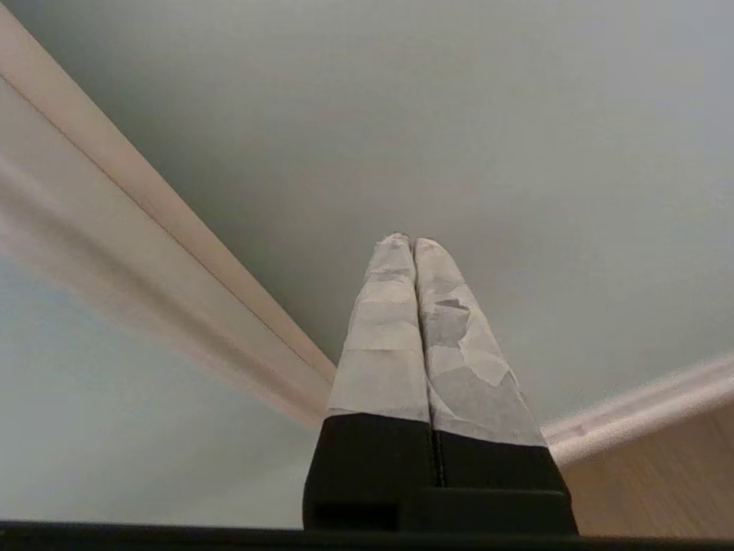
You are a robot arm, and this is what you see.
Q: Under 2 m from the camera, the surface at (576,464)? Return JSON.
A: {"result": true}
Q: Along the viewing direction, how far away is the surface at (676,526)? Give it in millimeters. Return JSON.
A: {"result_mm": 788}
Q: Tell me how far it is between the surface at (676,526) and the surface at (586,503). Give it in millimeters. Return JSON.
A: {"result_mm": 137}
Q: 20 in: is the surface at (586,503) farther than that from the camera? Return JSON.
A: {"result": true}
